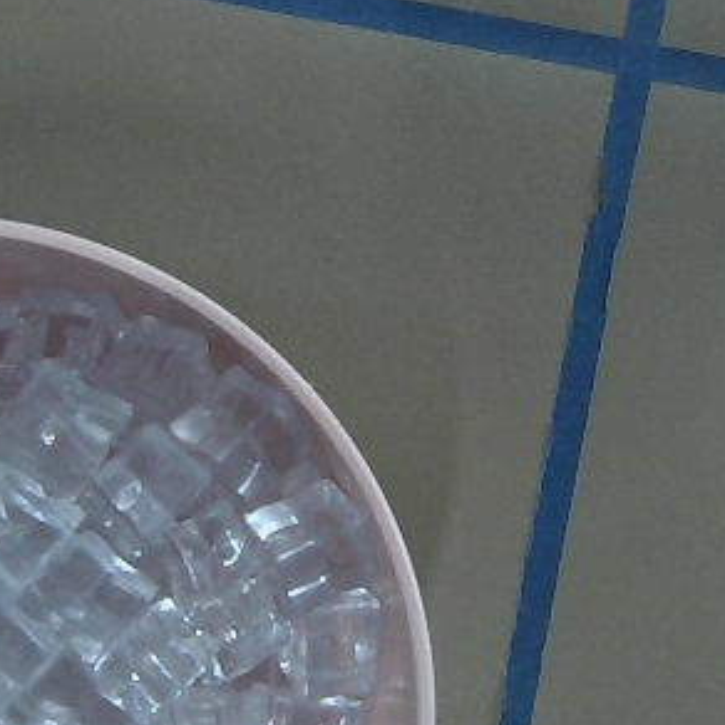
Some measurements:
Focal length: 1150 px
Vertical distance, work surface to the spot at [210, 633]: 2 inches
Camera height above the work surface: 13 inches
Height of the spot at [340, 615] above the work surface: 2 inches
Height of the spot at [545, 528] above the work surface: 0 inches
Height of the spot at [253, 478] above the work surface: 2 inches
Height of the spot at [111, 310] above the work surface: 2 inches
